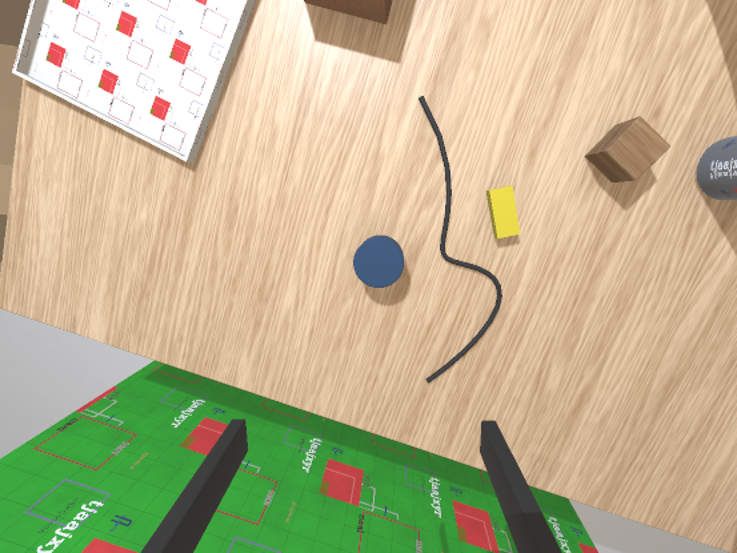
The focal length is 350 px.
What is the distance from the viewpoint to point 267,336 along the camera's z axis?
18.13 inches

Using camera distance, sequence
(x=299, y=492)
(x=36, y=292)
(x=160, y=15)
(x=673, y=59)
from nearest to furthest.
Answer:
(x=673, y=59) → (x=160, y=15) → (x=36, y=292) → (x=299, y=492)

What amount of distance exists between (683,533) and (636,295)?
33.4cm

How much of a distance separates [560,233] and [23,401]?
2.204 meters

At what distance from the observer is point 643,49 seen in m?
0.354

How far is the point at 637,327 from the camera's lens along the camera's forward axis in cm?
41.4

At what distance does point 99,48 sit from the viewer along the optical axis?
40.3cm

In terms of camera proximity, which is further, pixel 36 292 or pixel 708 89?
pixel 36 292

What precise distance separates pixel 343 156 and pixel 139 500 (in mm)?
635

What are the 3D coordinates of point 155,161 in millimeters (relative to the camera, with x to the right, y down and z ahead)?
(-256, -139, 427)

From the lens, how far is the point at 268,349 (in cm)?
46.4

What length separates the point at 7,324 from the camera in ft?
5.059

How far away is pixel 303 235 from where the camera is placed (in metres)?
0.429

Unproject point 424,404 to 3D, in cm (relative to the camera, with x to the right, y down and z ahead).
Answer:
(7.2, 16.4, 46.0)

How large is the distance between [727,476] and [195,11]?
843 millimetres

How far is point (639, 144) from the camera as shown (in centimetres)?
33.5

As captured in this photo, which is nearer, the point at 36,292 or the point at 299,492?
the point at 36,292
